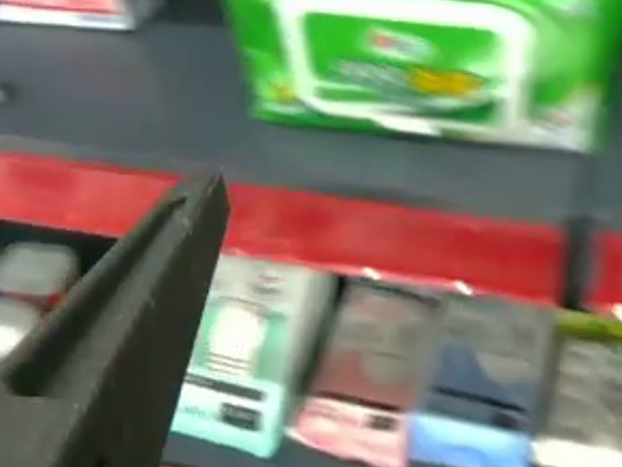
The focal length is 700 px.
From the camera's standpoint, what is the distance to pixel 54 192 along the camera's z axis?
42.0 centimetres

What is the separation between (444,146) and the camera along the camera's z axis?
36.7 centimetres

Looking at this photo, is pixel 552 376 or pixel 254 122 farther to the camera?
pixel 552 376

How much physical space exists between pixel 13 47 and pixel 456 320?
48.7 cm

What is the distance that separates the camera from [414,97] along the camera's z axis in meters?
0.342

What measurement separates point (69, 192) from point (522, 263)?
0.251 meters

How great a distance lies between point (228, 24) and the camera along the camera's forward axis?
1.632ft

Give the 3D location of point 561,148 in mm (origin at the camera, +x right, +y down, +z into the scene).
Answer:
(132, -45, 352)

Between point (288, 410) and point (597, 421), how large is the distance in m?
0.313

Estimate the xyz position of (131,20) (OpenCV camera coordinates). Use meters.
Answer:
(-0.117, -0.143, 0.497)

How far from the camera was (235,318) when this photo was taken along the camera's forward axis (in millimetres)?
758

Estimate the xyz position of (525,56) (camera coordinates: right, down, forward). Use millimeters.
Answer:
(98, -81, 308)

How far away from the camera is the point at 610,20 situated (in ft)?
0.952

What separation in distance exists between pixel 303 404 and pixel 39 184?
1.326ft

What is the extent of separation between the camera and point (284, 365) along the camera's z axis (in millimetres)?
734

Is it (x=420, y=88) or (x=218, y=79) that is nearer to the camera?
(x=420, y=88)

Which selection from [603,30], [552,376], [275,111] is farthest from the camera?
[552,376]

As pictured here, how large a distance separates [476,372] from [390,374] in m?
0.089

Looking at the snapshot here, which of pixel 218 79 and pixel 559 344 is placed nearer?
pixel 218 79

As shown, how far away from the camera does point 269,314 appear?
2.462ft

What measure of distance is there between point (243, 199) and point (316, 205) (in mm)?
39

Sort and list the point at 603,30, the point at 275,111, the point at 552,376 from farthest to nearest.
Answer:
1. the point at 552,376
2. the point at 275,111
3. the point at 603,30

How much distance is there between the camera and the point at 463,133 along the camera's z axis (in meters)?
0.356
